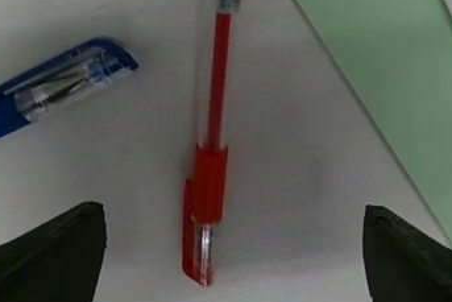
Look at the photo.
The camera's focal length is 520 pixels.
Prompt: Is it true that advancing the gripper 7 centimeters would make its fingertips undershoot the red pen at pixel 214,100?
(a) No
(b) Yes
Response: a

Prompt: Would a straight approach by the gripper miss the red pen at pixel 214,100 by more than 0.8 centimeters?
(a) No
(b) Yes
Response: b

